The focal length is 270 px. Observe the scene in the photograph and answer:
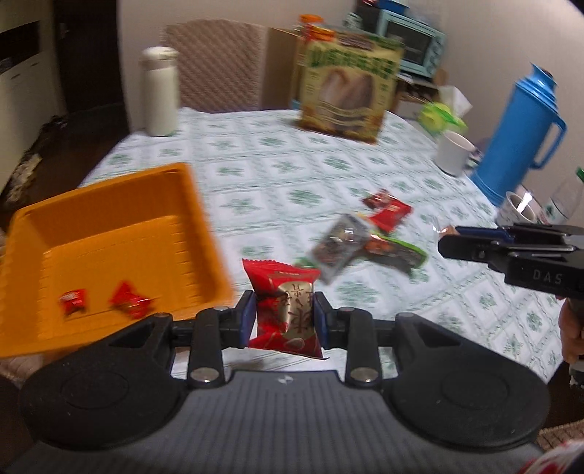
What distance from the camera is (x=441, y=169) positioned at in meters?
0.561

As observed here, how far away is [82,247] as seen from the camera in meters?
0.295

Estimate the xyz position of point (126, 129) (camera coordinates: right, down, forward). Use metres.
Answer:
(-1.356, -0.864, 1.928)

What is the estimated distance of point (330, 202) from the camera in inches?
16.46

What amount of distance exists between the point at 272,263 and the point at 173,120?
475 millimetres

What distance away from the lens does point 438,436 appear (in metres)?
0.035

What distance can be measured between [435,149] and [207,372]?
0.756 meters

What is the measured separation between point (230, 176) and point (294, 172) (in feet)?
0.357

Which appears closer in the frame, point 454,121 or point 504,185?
point 504,185

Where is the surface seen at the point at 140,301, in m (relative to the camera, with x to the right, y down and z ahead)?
(-0.151, 0.074, 0.250)

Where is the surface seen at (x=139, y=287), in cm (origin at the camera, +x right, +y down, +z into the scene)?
(-16.6, 6.5, 27.6)

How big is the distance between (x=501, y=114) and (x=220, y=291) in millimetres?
1372

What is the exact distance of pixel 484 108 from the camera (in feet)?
3.149

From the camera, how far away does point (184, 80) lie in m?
0.963

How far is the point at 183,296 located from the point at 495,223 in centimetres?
59.4

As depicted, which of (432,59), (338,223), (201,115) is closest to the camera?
(338,223)

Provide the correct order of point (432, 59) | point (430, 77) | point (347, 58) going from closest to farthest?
1. point (347, 58)
2. point (432, 59)
3. point (430, 77)

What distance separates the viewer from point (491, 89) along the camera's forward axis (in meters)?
0.879

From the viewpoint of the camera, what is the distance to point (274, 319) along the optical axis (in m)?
0.140

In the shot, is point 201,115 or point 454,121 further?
point 454,121

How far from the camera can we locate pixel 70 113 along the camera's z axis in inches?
82.67

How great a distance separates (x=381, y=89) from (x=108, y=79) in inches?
110.62

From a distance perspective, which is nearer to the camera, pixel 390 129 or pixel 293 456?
pixel 293 456
